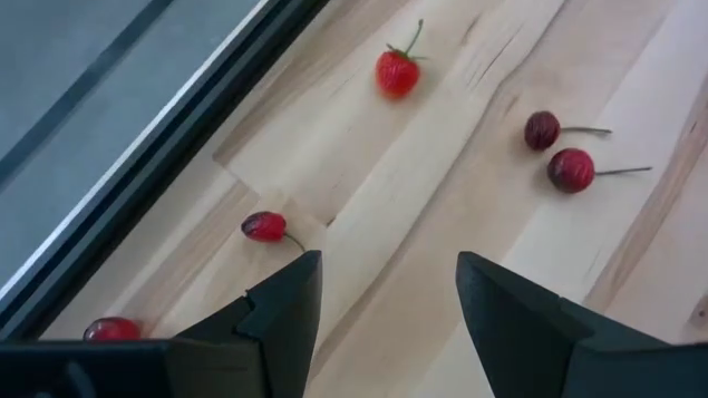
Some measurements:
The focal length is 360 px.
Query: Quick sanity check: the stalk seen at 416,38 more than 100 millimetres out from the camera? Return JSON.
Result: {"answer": true}
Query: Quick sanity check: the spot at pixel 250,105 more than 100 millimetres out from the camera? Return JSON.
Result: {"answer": true}
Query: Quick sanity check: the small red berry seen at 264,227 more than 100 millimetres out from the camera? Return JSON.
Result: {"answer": true}
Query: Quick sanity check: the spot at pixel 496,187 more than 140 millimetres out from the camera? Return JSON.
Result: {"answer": true}
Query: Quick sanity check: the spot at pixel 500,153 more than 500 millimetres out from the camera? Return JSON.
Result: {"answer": false}
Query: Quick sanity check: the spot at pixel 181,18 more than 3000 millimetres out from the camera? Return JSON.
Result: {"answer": false}
